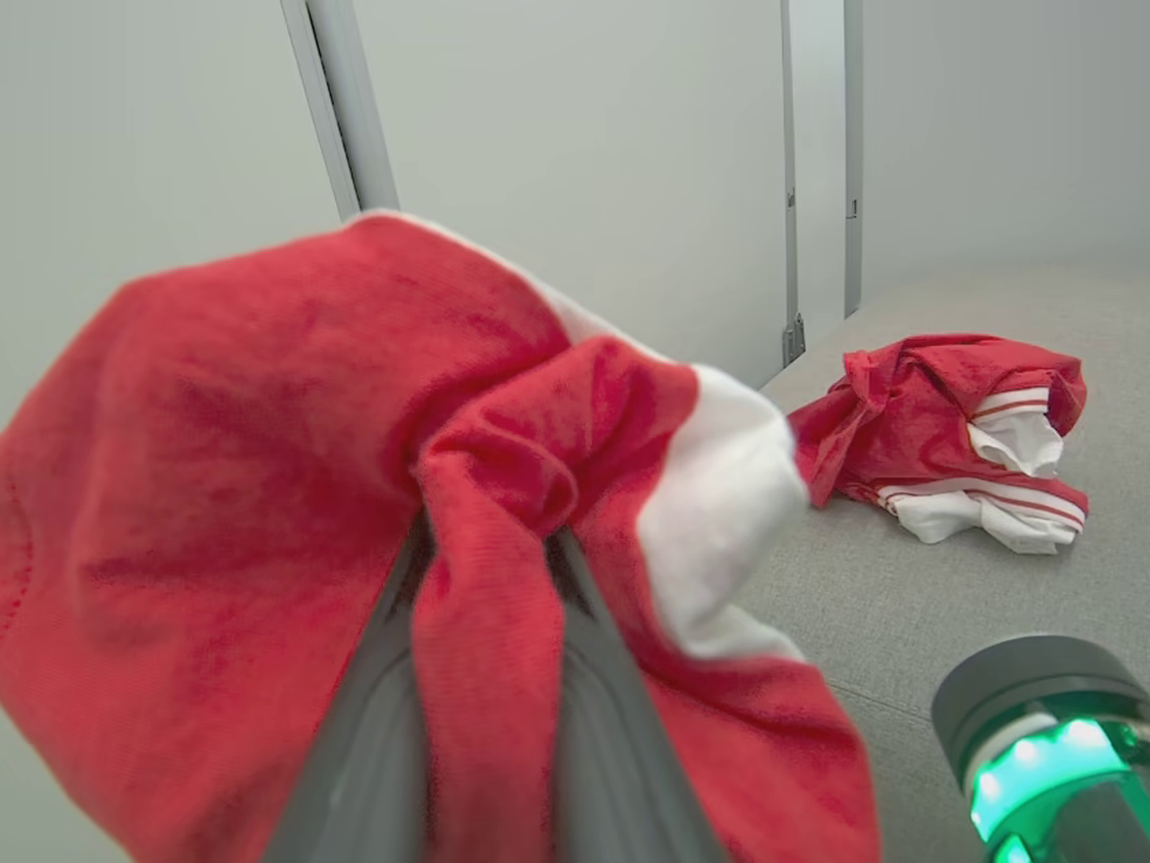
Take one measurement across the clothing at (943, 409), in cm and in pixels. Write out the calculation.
Real size ≈ 15.0 cm
Edges: (931, 542), (950, 335)
Apparent size = √((950 − 931)² + (542 − 335)²) = 208 px
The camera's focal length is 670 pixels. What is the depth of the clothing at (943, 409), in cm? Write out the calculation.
Depth = focal length × real size ÷ apparent size = 670 × 15.0 ÷ 208 = 48.3 cm
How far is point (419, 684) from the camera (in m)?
0.071
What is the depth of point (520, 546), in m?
0.077
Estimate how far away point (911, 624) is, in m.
0.432
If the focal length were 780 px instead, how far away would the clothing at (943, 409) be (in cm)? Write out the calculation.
Depth = focal length × real size ÷ apparent size = 780 × 15.0 ÷ 208 = 56.2 cm
